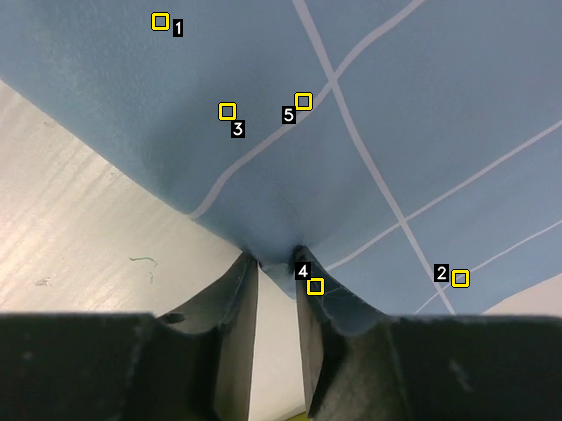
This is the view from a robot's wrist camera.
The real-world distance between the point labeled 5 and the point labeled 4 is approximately 5.9 cm.
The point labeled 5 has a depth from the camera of 11.1 cm.
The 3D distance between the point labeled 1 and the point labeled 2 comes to 20.0 cm.
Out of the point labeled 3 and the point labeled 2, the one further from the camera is the point labeled 2.
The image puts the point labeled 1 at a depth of 8.5 cm.
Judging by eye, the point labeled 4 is 9.7 cm from the camera.
